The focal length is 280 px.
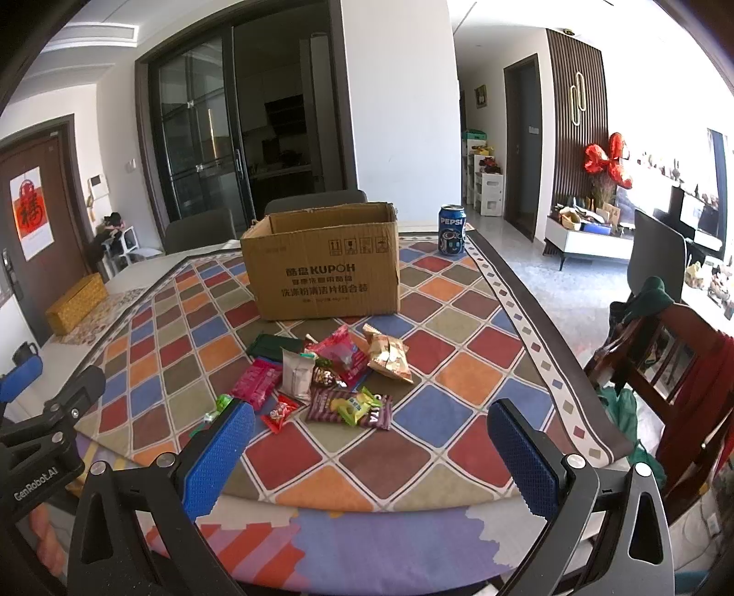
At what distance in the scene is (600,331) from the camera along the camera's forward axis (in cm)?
139.6

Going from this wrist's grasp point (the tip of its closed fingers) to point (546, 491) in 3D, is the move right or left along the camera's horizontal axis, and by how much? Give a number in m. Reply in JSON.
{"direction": "right", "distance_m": 0.048}

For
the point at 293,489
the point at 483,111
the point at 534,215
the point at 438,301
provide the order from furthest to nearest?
the point at 483,111, the point at 534,215, the point at 438,301, the point at 293,489

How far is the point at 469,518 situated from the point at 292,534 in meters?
0.154

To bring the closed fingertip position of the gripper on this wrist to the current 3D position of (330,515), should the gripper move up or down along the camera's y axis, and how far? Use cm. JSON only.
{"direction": "down", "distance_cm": 14.0}

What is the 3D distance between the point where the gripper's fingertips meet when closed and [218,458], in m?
0.076

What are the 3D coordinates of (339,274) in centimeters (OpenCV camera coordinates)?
(-4.6, -5.9, 40.2)

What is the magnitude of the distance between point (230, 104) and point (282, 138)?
204.3 cm

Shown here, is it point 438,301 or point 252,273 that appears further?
point 438,301

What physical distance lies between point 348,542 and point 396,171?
1.611 metres

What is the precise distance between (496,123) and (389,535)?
4161 millimetres

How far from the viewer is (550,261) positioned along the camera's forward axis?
7.287 ft

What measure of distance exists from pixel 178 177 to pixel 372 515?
2279 millimetres

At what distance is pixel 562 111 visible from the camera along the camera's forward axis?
5.055ft

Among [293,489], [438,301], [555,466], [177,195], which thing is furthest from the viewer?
[177,195]

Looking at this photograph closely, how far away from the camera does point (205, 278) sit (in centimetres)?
65.8

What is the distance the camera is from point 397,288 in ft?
1.365

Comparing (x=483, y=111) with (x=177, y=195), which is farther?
(x=483, y=111)

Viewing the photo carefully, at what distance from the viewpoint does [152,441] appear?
25.9 cm

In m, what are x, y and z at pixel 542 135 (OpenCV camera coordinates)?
(1.676, -1.767, 1.969)

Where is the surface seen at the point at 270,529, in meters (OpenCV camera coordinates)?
(-0.090, 0.191, 0.189)

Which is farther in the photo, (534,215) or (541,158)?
(534,215)

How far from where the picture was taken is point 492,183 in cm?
313.4

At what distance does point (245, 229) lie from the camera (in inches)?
69.90

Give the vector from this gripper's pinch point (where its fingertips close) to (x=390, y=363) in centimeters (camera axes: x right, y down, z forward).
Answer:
(2.1, 1.7, 18.6)

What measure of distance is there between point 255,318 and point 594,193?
2.962m

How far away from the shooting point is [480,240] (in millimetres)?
702
